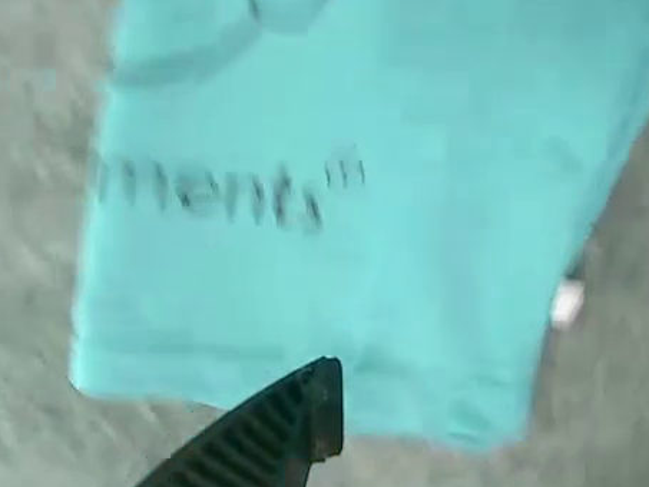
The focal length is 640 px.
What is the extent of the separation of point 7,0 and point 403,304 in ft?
0.497

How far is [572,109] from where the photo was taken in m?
0.189

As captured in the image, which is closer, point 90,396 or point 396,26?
point 396,26

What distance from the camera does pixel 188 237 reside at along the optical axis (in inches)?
8.71

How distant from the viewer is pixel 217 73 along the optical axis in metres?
0.202

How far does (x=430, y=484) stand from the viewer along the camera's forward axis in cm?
24.4

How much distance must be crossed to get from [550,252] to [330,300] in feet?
0.248

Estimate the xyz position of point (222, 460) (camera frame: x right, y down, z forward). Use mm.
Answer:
(-15, 33, 99)

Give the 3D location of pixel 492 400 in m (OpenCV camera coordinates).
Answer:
(0.060, 0.057, 0.227)

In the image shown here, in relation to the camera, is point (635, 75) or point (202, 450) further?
point (635, 75)

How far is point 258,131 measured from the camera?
206mm

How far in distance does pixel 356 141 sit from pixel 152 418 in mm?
132

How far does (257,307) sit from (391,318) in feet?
0.154

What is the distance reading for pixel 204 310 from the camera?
0.230m

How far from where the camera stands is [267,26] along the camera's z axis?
0.641 feet

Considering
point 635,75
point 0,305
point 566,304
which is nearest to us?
point 635,75

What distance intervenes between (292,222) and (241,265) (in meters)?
0.024

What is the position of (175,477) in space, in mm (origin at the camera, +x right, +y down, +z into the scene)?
(-21, 34, 95)

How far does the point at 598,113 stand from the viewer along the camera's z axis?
0.617 ft

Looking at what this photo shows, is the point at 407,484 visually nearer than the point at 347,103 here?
No

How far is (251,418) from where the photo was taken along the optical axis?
0.110 meters

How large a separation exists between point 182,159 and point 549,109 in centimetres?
11.5

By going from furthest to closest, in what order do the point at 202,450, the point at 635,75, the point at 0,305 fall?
the point at 0,305 > the point at 635,75 > the point at 202,450
